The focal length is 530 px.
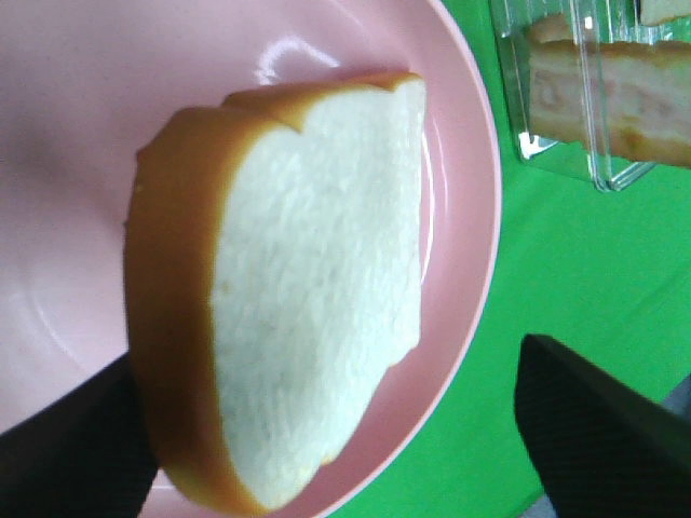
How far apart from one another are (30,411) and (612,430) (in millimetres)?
155

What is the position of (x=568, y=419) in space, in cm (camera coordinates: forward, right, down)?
(9.8, 4.1, 3.4)

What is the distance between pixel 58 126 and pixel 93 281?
0.045 meters

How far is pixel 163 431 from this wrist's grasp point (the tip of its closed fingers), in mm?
42

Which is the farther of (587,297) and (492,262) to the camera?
(587,297)

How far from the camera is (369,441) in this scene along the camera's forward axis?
0.215 metres

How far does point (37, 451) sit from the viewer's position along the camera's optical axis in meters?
0.075

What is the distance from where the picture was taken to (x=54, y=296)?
0.507 ft

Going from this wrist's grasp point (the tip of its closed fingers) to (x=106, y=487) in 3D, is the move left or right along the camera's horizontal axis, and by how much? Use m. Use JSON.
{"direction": "left", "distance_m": 0.039}

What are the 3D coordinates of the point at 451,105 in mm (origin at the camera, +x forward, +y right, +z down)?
(198, 40, -48)

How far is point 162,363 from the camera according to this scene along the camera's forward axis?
0.283 ft

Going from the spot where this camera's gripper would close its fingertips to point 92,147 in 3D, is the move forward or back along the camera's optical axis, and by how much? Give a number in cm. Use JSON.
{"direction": "forward", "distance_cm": 3.2}

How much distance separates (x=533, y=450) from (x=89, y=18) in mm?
152

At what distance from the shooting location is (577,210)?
0.293 metres

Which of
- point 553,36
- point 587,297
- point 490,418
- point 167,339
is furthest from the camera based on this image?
point 587,297

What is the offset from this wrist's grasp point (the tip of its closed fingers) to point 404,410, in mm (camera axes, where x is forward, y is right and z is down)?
(98, 25, 40)

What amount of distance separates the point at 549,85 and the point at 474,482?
212mm

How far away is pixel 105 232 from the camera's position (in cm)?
15.9

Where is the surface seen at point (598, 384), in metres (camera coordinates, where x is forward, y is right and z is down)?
(0.094, 0.045, 0.026)

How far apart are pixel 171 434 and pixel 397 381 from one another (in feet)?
0.473

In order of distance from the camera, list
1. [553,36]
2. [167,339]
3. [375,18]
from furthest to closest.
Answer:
[553,36], [375,18], [167,339]

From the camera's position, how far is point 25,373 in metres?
0.155

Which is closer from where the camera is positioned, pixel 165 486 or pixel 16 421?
pixel 16 421

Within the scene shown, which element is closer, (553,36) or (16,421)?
(16,421)

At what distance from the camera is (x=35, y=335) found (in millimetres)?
155

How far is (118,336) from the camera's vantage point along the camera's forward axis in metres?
0.168

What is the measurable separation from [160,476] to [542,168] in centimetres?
21.0
